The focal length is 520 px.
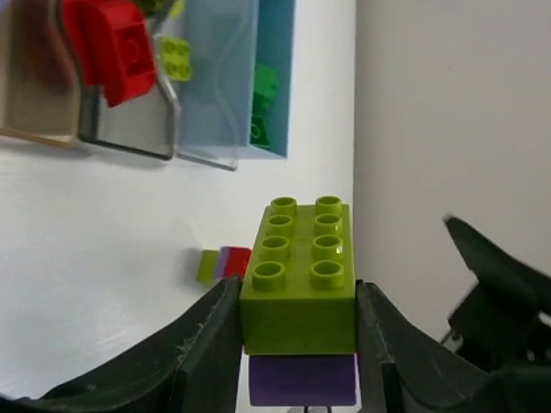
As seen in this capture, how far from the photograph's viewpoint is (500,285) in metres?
0.329

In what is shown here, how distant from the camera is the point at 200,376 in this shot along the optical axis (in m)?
0.093

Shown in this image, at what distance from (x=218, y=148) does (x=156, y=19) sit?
4.54 inches

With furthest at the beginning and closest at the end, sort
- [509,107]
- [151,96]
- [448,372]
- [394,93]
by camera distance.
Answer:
1. [394,93]
2. [509,107]
3. [151,96]
4. [448,372]

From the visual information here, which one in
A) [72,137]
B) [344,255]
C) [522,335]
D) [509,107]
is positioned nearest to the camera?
[344,255]

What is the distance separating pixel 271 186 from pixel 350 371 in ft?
1.568

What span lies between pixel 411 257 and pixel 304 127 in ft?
1.101

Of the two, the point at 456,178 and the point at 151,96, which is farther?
the point at 456,178

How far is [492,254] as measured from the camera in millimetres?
299

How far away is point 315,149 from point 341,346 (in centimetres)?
60.3

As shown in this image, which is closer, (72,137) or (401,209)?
(72,137)

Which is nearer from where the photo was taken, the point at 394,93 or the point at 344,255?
the point at 344,255

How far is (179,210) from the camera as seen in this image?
46.7 cm

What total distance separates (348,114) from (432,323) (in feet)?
1.278

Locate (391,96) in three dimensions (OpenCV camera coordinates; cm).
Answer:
(19.9, -18.7, 87.6)

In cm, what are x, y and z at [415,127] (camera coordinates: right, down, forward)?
(23.7, -13.4, 86.2)

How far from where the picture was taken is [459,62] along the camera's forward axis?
0.819 m

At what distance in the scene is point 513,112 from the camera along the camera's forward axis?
78.7cm

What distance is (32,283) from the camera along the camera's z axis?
13.27 inches

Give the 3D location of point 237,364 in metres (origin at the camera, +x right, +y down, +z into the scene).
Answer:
(-0.010, 0.041, 0.132)

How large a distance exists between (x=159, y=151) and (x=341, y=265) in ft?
0.761

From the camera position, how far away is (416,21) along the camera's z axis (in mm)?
847

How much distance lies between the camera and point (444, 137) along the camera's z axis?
0.840 metres
